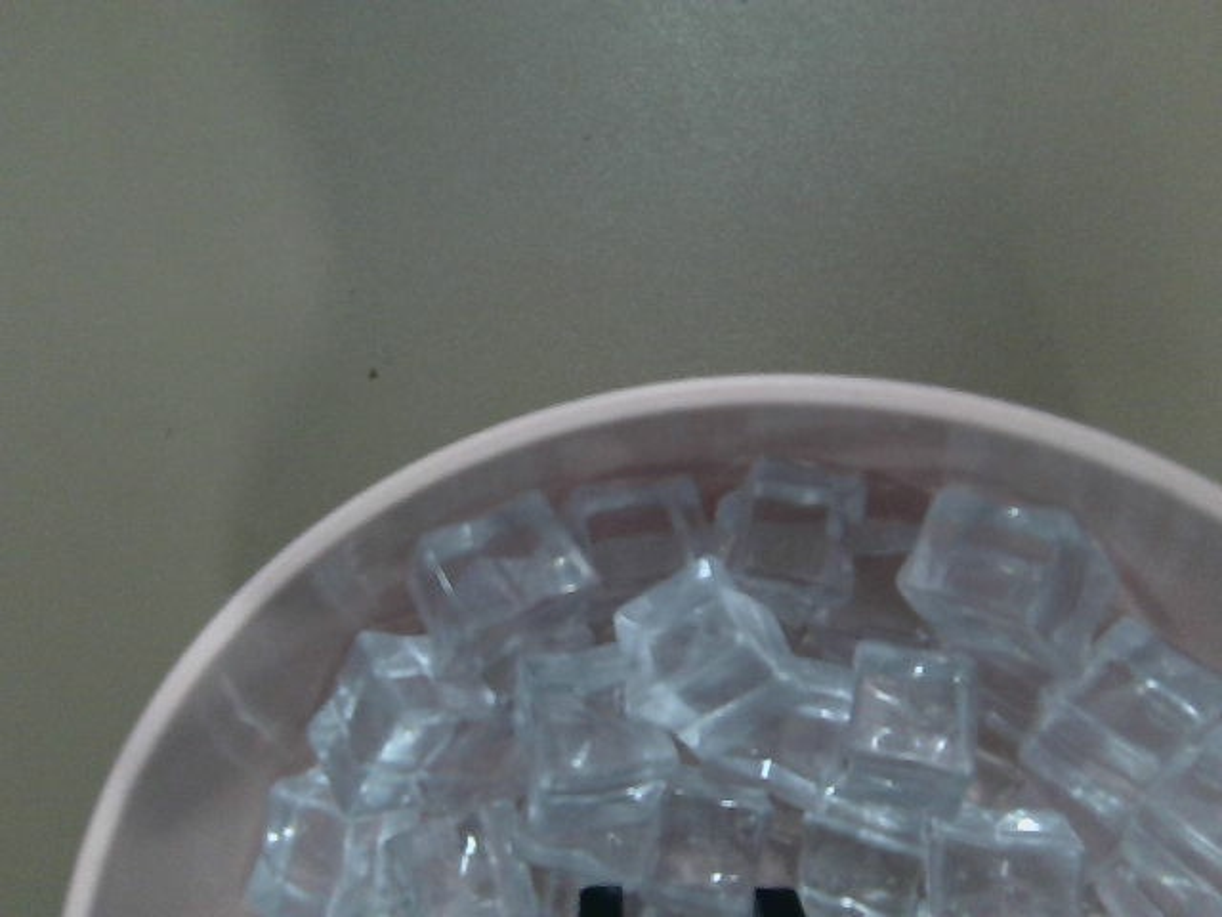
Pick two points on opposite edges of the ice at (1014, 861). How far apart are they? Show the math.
True size ~ 2.5 cm
Endpoints: (927, 861), (1081, 861)
Size in the image = 1081 - 927 = 154 px
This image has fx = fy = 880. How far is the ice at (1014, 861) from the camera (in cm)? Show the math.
Distance from the camera = focal length * true size / size in the image = 880 * 2.5 / 154 = 14.3 cm
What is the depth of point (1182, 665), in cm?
13.3
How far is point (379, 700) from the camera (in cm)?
15.2
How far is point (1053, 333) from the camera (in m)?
0.20
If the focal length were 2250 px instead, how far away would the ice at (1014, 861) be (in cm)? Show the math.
Distance from the camera = focal length * true size / size in the image = 2250 * 2.5 / 154 = 36.5 cm
